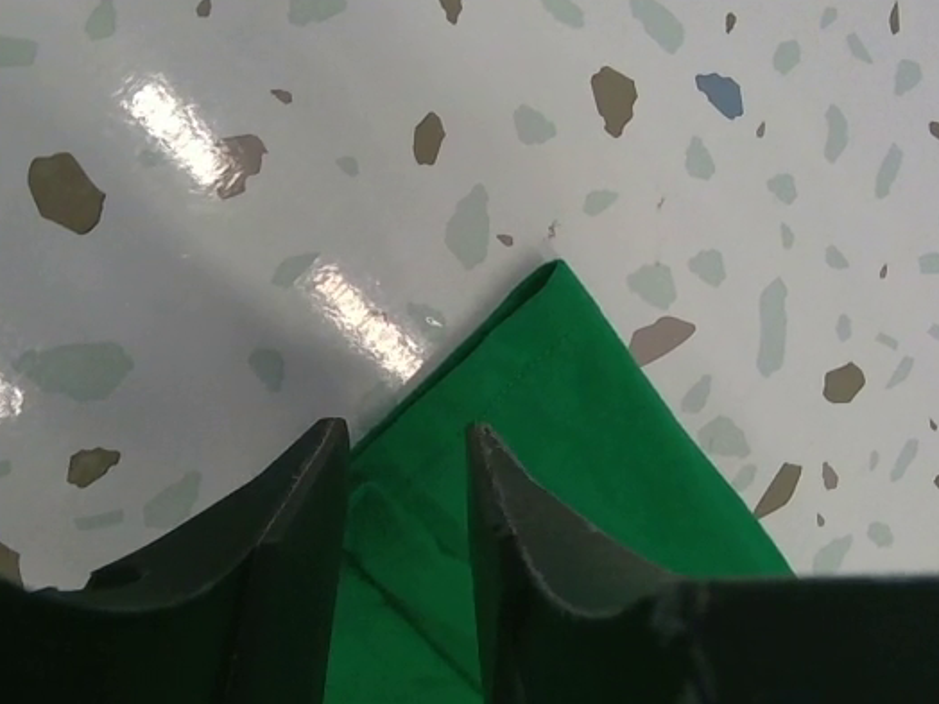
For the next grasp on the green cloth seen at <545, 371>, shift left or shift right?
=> Right, I think.
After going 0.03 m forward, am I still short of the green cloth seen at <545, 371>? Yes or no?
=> yes
